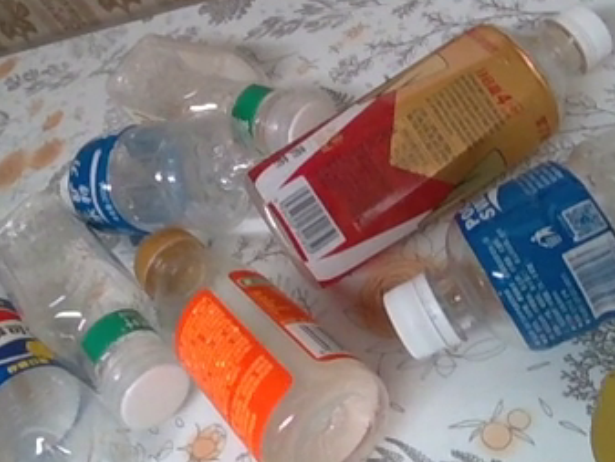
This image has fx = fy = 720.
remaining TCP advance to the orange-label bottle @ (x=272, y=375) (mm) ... 141
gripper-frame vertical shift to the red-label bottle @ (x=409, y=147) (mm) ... 66 down
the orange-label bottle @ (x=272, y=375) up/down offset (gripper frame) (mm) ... 129 down
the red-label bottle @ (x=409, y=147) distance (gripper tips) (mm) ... 238
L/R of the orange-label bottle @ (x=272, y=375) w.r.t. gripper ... right
